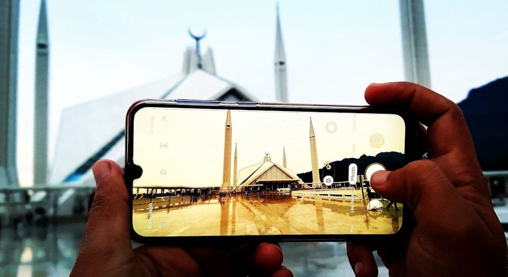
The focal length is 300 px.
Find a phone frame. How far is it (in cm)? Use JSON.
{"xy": [256, 105], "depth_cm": 16.6}
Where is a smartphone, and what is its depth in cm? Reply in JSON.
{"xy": [263, 171], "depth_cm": 16.4}
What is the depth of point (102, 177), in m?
0.148
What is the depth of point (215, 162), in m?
0.163
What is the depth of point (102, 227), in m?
0.139
